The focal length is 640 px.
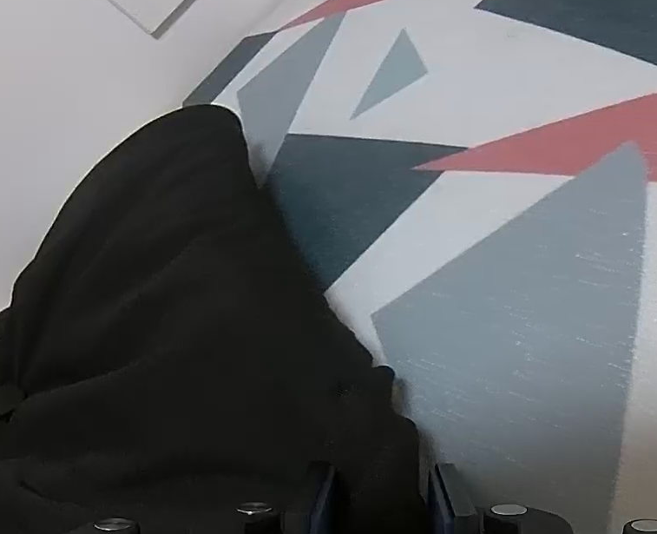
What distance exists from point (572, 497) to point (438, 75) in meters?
0.213

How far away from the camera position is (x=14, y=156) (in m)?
0.555

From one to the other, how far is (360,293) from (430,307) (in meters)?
0.037

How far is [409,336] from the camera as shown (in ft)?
0.705

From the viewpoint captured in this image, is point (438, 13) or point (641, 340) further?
point (438, 13)

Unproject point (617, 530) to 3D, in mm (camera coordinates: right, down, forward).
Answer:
(67, 61, 133)

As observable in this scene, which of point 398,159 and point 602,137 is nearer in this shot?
point 602,137

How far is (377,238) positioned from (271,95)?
0.214 m

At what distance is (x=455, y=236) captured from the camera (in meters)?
0.226

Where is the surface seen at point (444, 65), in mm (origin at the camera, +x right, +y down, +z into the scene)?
(54, -97, 300)

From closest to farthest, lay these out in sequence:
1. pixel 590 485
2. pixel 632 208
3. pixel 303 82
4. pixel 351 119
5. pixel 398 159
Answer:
pixel 590 485 < pixel 632 208 < pixel 398 159 < pixel 351 119 < pixel 303 82

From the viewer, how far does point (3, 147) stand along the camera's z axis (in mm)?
546

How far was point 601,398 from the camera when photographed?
6.10 inches

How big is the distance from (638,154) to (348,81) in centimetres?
20.2

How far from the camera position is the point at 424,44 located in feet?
1.068

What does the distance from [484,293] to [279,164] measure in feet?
0.613

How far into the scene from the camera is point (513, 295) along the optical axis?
0.637ft

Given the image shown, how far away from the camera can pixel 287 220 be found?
1.037ft

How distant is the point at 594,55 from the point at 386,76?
0.411ft

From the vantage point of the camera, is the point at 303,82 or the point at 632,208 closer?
the point at 632,208

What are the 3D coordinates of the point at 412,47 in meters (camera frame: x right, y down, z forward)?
(0.043, -0.118, 0.334)

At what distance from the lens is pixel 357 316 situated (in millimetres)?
239

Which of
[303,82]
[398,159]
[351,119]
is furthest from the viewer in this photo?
[303,82]
